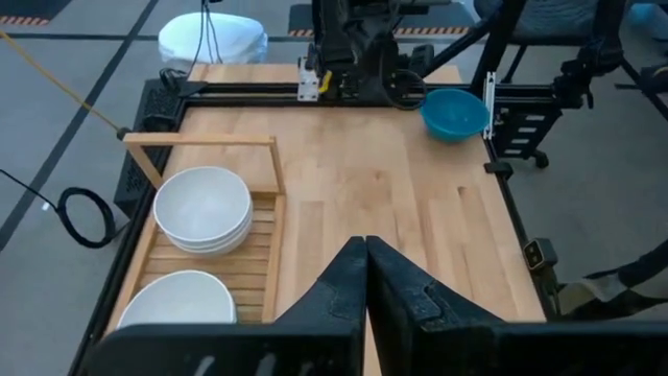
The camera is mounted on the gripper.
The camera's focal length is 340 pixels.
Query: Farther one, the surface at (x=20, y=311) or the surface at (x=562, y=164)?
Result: the surface at (x=562, y=164)
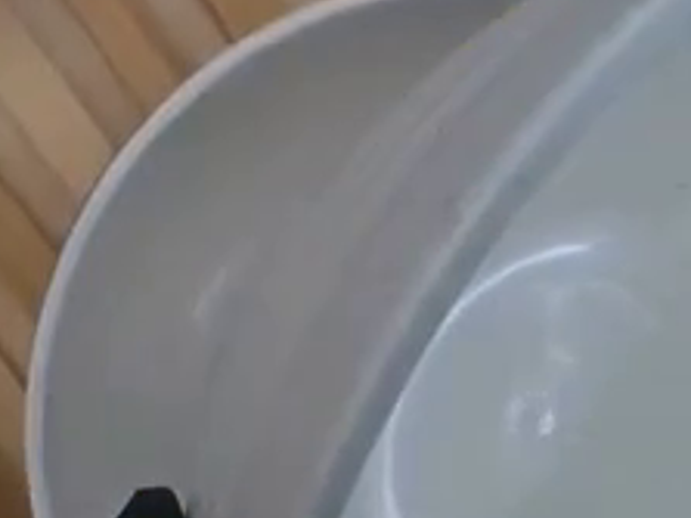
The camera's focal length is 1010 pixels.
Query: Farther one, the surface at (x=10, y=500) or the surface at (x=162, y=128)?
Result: the surface at (x=10, y=500)
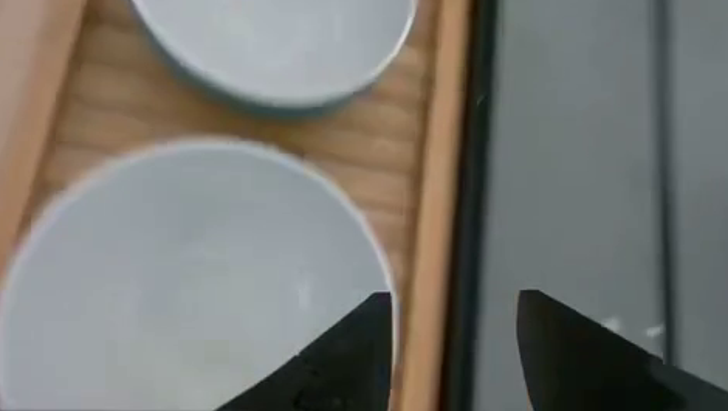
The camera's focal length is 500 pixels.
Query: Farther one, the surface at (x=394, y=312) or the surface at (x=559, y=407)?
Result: the surface at (x=394, y=312)
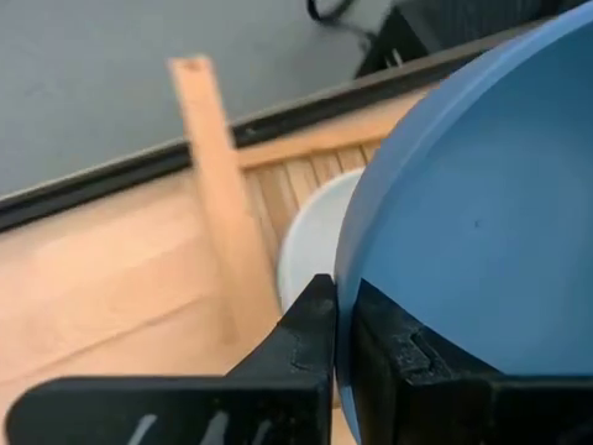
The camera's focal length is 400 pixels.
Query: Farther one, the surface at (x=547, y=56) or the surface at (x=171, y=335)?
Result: the surface at (x=171, y=335)
